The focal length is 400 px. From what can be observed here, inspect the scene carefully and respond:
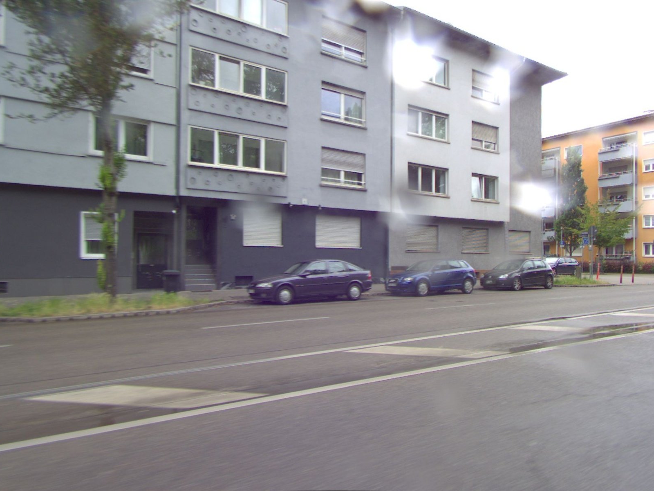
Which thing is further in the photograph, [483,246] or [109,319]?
[483,246]

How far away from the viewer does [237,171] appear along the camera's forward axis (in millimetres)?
16250

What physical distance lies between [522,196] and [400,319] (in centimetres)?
2161

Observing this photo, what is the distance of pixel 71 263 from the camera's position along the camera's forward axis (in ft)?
45.0

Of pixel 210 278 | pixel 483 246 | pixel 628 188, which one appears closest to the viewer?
pixel 210 278

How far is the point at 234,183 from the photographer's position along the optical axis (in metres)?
16.2

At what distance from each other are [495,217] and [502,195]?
4.49ft

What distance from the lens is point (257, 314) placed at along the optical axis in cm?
963

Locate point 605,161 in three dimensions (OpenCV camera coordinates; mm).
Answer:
(31511, -9096, 44647)

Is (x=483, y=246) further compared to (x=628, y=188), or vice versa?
(x=628, y=188)

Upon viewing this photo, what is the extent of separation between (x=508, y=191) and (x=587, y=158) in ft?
90.1

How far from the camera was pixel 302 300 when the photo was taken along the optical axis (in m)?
12.5

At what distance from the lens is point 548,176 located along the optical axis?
175 ft

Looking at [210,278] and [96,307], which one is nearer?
[96,307]

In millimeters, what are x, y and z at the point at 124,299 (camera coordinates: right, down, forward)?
(-5637, 1457, 11379)

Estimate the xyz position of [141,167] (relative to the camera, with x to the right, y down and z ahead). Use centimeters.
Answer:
(-663, -269, 1461)

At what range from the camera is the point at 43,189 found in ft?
43.8

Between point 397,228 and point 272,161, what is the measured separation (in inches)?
284

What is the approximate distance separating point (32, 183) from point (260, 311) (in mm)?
9139

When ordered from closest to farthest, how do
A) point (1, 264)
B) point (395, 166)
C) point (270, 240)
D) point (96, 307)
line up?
point (96, 307) < point (1, 264) < point (270, 240) < point (395, 166)

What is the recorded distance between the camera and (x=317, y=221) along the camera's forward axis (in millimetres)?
18736

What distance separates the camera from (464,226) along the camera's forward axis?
23.7 meters

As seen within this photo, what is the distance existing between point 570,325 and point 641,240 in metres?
43.6
